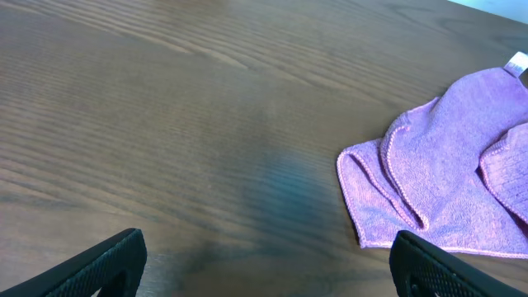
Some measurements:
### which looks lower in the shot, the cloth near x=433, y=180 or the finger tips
the finger tips

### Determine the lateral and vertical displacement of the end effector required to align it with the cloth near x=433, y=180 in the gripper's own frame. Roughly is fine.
16 centimeters to the right / 7 centimeters down

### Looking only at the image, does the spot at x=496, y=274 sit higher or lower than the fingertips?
lower

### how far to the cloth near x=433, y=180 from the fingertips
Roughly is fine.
23 centimeters

